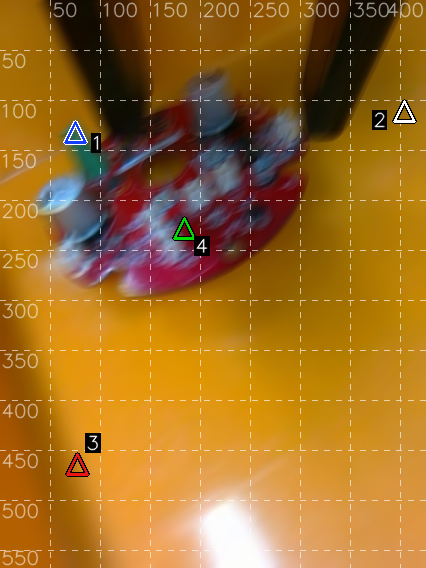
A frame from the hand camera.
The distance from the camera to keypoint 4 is 111mm.
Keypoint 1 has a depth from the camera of 127mm.
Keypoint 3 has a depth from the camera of 101mm.
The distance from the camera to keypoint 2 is 132mm.
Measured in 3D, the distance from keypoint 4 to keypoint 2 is 97mm.
